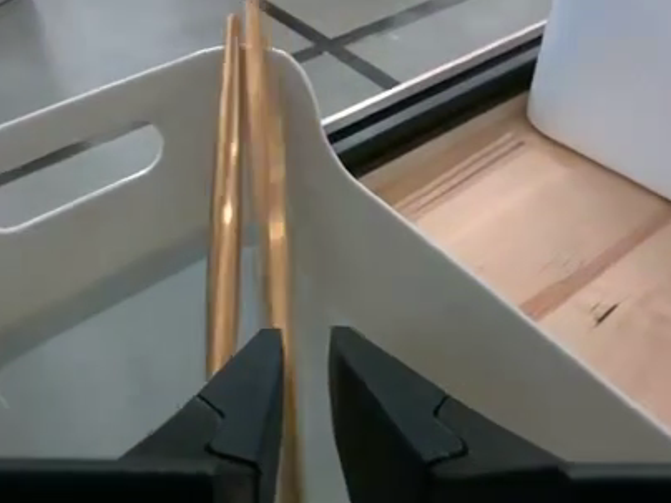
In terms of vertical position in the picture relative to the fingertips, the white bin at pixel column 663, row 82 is further up.
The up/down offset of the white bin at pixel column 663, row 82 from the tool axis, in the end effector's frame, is 5.1 cm up.
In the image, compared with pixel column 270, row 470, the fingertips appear higher.
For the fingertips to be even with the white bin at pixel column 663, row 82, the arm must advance 11.6 cm.
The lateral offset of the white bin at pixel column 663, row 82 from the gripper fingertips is 14.1 cm right.
